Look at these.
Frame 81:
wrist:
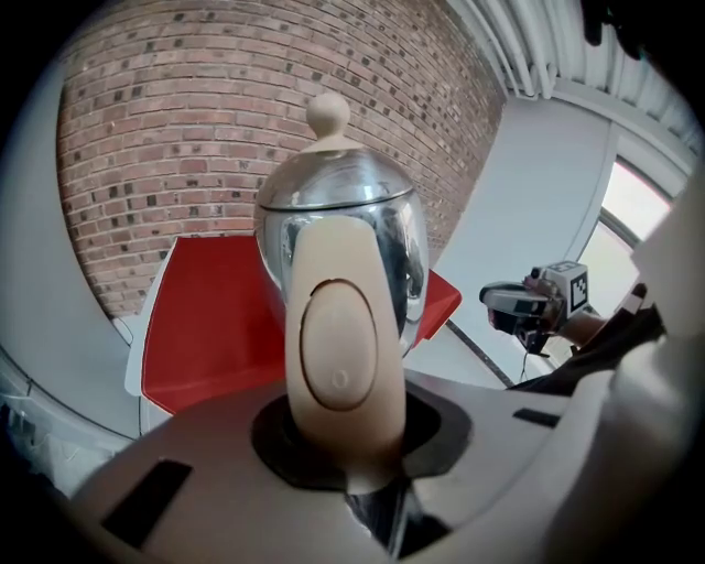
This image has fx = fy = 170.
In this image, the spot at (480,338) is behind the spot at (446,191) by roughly 265 mm.
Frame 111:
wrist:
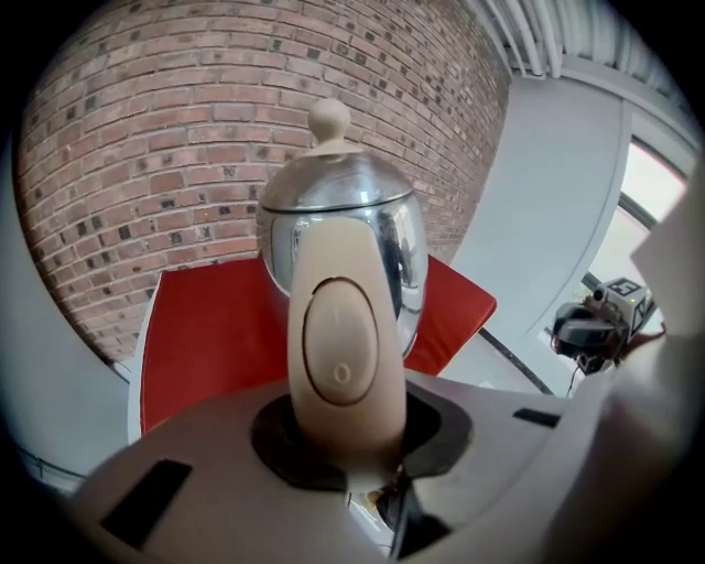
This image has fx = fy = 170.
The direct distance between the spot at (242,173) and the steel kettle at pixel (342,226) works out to 527 mm.
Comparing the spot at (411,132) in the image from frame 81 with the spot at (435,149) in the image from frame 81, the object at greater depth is the spot at (435,149) in the image from frame 81.
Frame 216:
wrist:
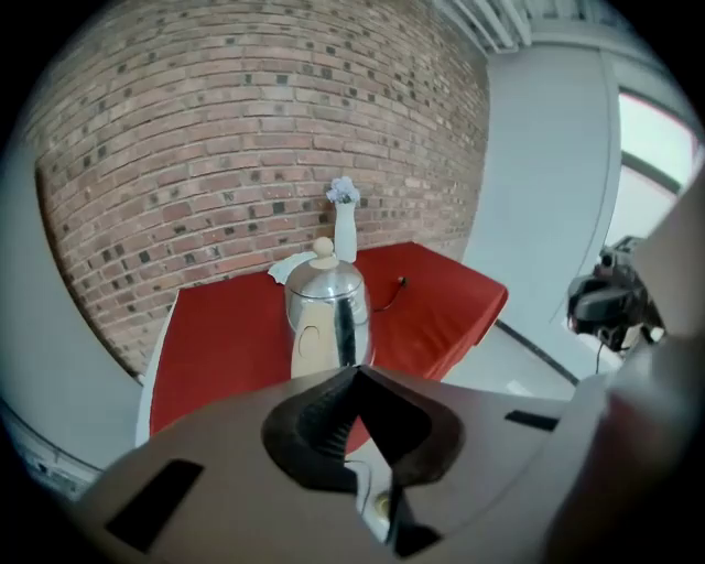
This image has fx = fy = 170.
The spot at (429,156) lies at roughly 771 mm from the camera.
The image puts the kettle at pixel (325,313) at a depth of 167 mm.
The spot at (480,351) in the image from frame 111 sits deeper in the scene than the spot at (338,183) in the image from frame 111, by 1178 mm.
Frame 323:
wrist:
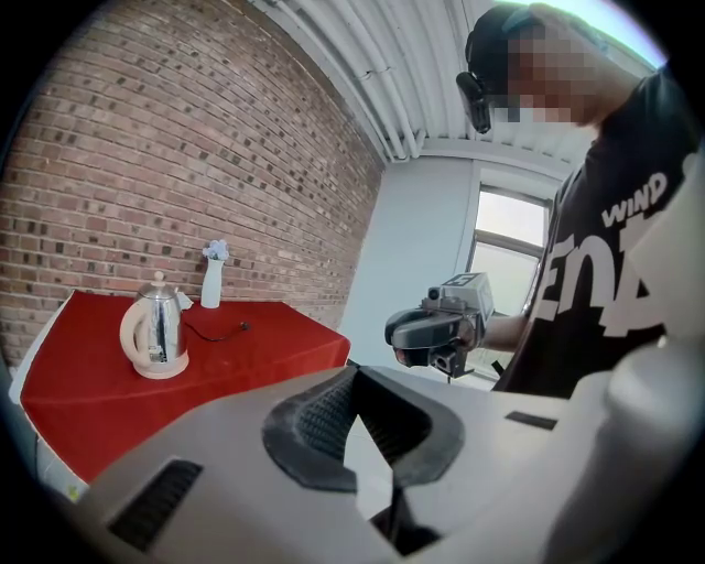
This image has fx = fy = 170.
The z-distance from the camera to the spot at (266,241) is 957 mm.
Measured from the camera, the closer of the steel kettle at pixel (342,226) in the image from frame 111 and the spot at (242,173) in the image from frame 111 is the steel kettle at pixel (342,226) in the image from frame 111.
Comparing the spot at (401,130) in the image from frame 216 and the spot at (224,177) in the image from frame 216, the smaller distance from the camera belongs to the spot at (224,177) in the image from frame 216.
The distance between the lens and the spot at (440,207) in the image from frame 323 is 1573 mm.
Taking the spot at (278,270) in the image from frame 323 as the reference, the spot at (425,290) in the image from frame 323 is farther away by 484 mm.
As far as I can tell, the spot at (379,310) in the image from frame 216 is 454 mm from the camera.
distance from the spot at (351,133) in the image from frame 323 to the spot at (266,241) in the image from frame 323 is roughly 1281 mm
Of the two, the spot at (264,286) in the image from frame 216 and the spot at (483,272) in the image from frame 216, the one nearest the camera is the spot at (264,286) in the image from frame 216.
